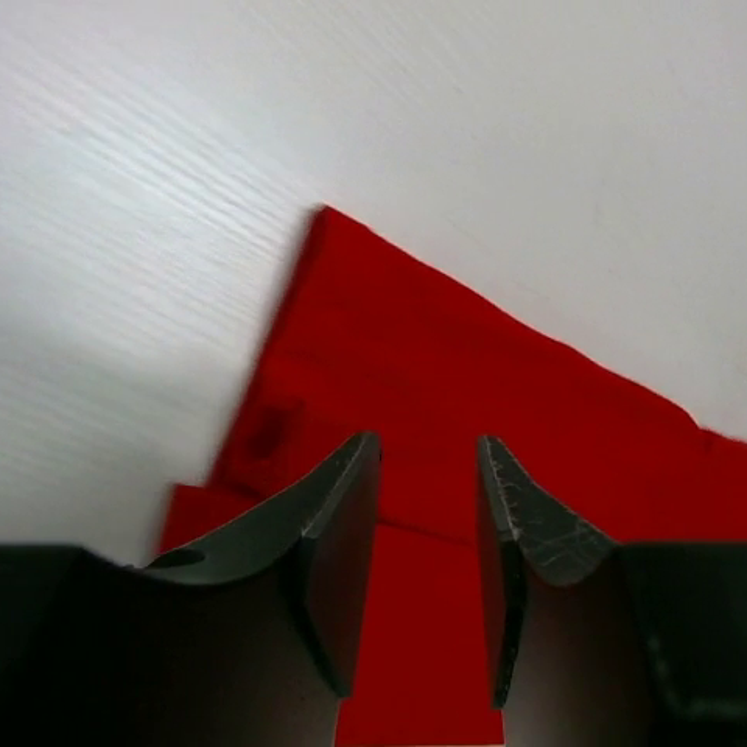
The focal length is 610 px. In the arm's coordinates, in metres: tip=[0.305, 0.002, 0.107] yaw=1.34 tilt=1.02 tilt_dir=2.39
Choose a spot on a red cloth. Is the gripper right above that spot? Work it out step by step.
Red cloth: pixel (382, 346)
Going straight down, the gripper lands at: (272, 412)
Gap right in the image ≈ 0.046 m
Gap up in the image ≈ 0.024 m
Image right, in the arm's axes = (cos(yaw), sin(yaw)) = (cos(1.34), sin(1.34)) = (0.229, 0.973)
Image up, in the arm's axes = (-sin(yaw), cos(yaw)) = (-0.973, 0.229)
Move = gap right × image right + gap up × image up = 0.046 × (0.229, 0.973) + 0.024 × (-0.973, 0.229) = (-0.013, 0.050) m
New position = tip + move = (0.305, 0.002) + (-0.013, 0.050) = (0.292, 0.052) m
Length of the move = √((-0.013)² + 0.050²) = 0.052 m
Lined up (within 0.02 m)? 0.052 ≥ 0.02, so no
